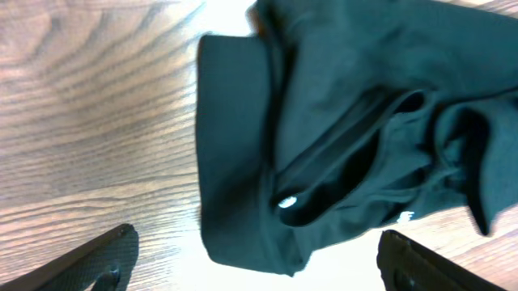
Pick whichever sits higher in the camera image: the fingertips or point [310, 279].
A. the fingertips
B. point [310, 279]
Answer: A
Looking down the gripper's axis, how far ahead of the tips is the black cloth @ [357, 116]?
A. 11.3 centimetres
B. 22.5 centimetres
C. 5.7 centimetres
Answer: A
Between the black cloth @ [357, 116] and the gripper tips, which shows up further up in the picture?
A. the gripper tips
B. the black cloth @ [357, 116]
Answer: B
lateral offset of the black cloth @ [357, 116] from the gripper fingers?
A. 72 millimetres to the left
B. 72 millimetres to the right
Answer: B
